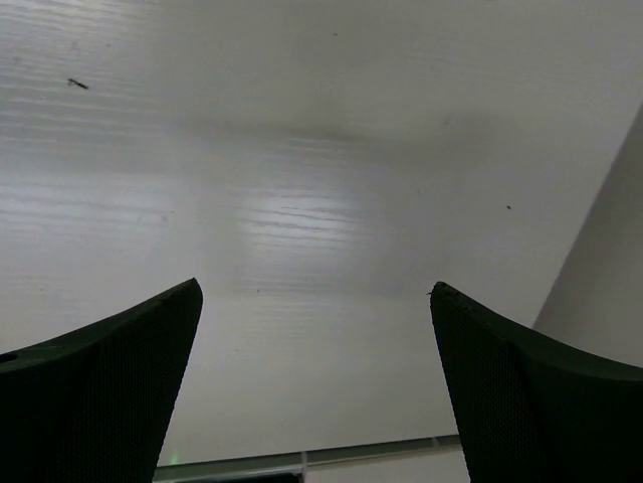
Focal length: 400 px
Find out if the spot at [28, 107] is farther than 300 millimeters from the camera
no
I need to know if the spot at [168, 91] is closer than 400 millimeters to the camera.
yes
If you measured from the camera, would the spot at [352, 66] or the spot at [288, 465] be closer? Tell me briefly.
the spot at [352, 66]
